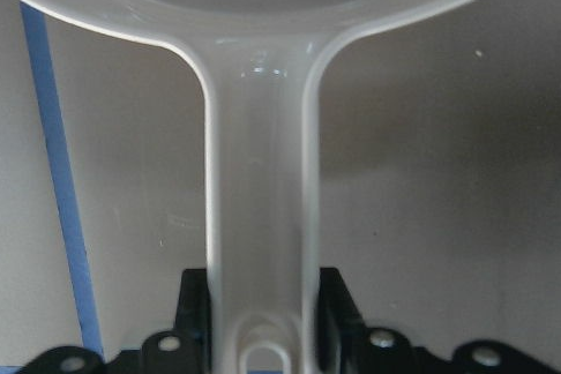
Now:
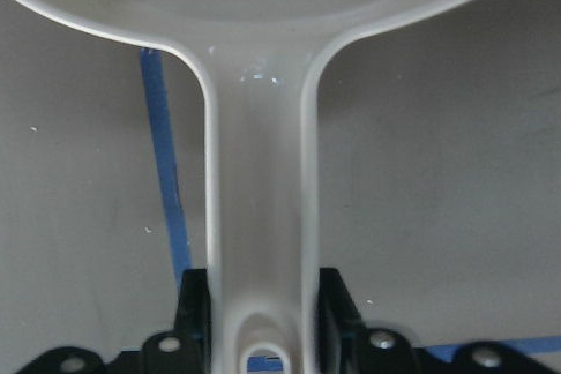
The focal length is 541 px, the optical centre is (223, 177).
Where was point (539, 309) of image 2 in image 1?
out of view
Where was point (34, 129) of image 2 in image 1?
[477, 54]
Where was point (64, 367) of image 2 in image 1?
on the gripper
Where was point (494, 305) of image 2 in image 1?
out of view
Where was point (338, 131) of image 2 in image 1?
out of view
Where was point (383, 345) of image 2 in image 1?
on the gripper
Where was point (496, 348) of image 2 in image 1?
on the gripper
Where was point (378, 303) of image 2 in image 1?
out of view
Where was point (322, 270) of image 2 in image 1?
on the gripper
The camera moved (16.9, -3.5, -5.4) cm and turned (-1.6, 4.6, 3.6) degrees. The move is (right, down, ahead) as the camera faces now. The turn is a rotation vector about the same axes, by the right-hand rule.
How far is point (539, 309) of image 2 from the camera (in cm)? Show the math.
Same point in image 1: out of view, so can't triangulate
Depth ≈ 28.0 cm
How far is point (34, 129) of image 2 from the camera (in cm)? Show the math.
Same point in image 1: (477, 54)
Lens distortion: small
Without the rotation = (477, 54) rotated by (1.6, -4.6, -3.6) degrees = (419, 28)
Shift in x = 419 - 34 = 385 px
Pixels from centre = 419 - 223 = 196 px
Depth = (focal length × move right - pixels from centre × move ahead) / shift = (541 × 16.9 - 196 × (-5.4)) / 385 = (9142.9 - (-1058.4)) / 385 = 10201.3 / 385 = 26.5 cm
